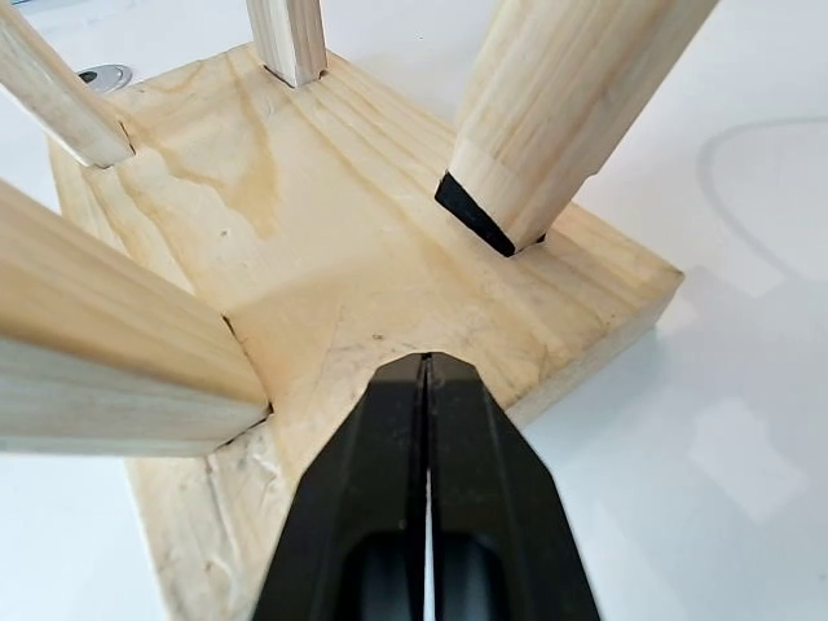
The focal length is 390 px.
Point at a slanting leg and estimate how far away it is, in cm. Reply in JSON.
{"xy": [567, 70], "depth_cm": 9.5}
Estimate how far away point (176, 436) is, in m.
0.091
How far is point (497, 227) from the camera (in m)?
0.124
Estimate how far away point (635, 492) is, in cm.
12.0
